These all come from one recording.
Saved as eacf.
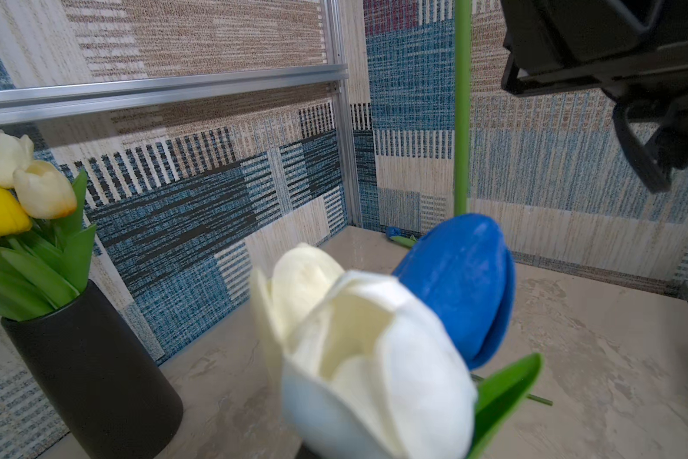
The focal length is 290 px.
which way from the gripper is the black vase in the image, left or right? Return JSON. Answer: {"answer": "left"}
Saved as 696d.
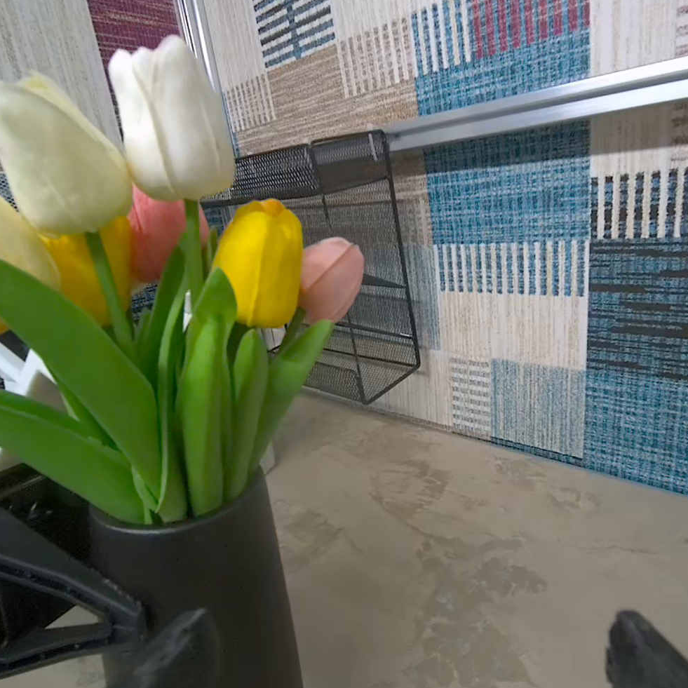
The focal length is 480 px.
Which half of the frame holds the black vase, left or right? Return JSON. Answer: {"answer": "left"}
